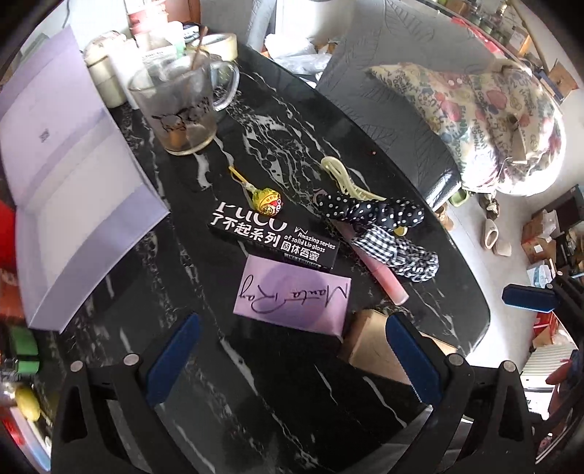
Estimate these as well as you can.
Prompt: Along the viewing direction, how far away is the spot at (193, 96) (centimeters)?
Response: That's 16.1 cm.

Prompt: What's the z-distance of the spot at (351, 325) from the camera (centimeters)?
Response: It's 18.4 cm away.

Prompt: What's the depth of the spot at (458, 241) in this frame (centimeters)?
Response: Maybe 105.8 cm.

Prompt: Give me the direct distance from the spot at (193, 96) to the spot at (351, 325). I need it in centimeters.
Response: About 25.7 cm.

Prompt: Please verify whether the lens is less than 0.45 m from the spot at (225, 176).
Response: Yes.

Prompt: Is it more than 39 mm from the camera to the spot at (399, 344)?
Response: Yes.

